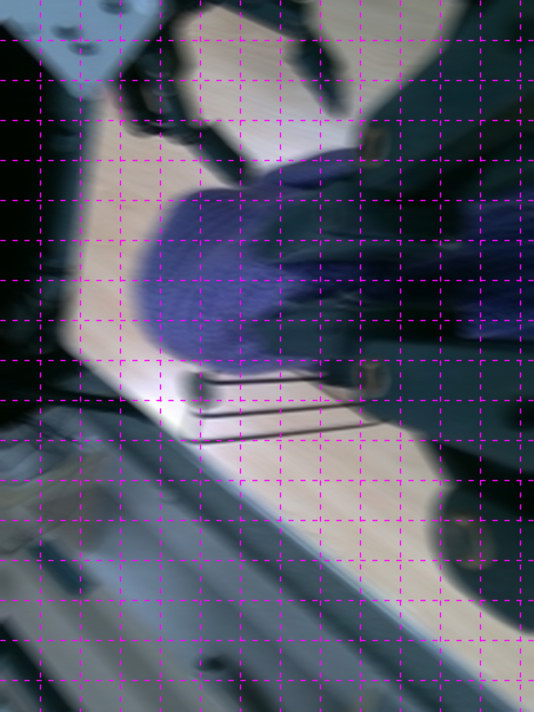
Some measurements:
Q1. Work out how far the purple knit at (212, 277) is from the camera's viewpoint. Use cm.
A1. 11.5

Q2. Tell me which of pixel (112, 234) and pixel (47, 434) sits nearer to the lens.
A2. pixel (112, 234)

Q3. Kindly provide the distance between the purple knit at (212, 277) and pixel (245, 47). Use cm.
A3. 41.9

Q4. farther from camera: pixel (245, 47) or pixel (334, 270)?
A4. pixel (245, 47)

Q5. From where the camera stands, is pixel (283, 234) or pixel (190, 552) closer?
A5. pixel (283, 234)

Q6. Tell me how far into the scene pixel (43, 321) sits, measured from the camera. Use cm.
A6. 151.2

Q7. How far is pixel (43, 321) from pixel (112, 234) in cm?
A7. 104.3

